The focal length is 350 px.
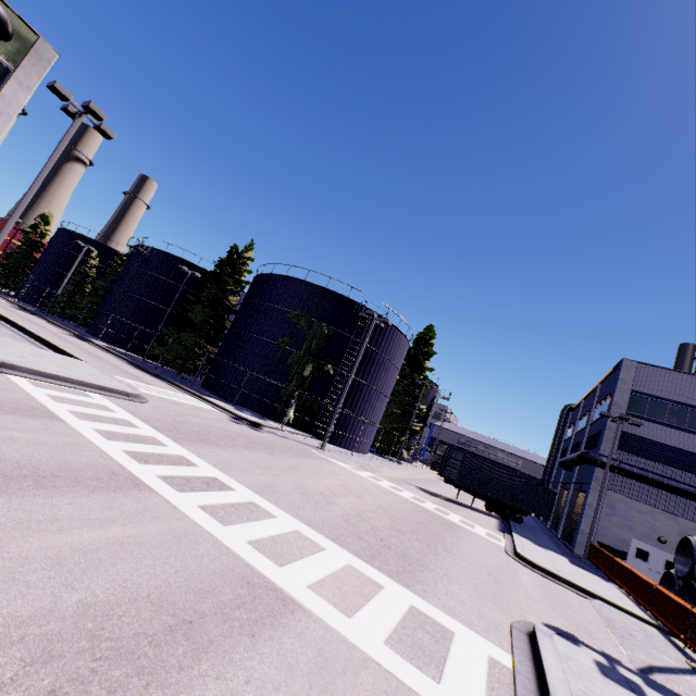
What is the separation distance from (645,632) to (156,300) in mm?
45075

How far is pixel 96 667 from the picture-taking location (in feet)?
9.75

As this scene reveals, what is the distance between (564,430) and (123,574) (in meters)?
54.9

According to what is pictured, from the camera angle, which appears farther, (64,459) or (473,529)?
(473,529)

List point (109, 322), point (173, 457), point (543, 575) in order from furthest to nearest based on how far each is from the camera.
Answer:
point (109, 322) > point (543, 575) > point (173, 457)

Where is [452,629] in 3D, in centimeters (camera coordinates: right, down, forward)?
(190, 510, 631)

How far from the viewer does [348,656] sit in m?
4.43

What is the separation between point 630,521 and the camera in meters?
24.2

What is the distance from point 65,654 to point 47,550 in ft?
5.17

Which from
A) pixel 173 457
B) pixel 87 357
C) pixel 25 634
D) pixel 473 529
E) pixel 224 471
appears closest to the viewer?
pixel 25 634

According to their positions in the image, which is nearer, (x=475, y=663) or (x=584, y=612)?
(x=475, y=663)

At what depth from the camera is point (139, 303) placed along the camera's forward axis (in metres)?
39.8

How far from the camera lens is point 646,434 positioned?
25.4 meters

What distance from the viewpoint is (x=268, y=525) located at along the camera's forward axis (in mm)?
7457

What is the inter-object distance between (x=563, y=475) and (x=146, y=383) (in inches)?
1668

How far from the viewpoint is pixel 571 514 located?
101 ft

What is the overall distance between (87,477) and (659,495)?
1286 inches

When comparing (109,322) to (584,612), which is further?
(109,322)

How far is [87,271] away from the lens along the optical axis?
161ft

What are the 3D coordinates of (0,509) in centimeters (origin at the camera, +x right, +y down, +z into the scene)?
(-443, 206, 444)

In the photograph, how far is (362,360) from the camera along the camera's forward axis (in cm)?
3100

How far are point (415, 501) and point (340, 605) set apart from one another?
48.0ft

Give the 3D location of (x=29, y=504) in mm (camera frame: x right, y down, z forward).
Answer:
(-4388, 2153, 4801)
